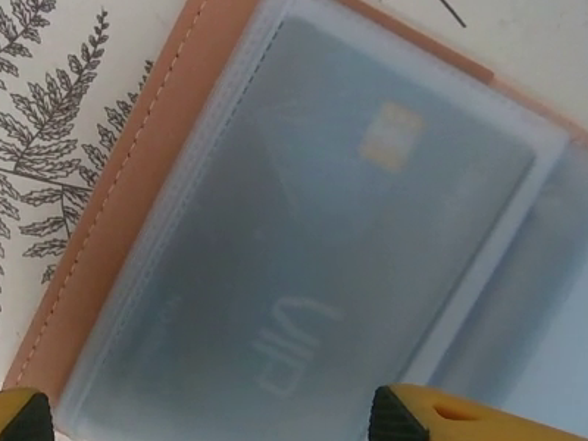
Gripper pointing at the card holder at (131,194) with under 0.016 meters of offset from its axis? No
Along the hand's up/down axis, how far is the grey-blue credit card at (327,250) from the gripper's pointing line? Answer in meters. Up by 0.015 meters
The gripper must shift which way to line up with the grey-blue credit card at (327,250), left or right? Right
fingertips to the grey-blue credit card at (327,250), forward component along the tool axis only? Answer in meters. 0.026 meters
